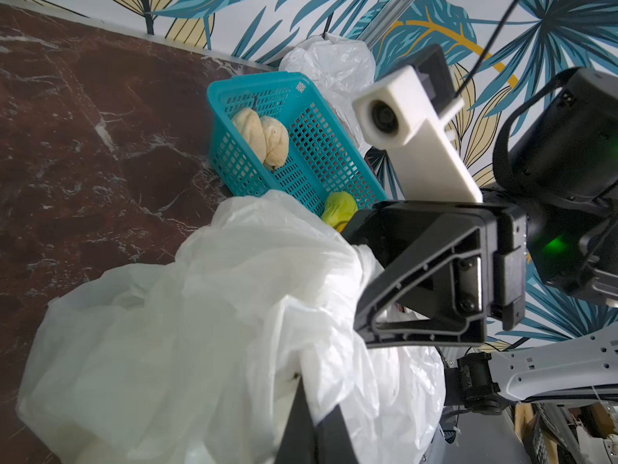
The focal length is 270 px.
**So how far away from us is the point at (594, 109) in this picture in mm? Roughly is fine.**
138 millimeters.

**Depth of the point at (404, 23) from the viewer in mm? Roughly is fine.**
702 millimeters.

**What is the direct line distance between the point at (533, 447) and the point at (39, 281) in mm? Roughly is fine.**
1122 millimeters.

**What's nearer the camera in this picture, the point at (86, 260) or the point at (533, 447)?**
The point at (86, 260).

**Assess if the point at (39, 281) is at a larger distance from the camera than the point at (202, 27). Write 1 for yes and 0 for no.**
0

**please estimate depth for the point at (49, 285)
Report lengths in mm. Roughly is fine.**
243 millimeters.

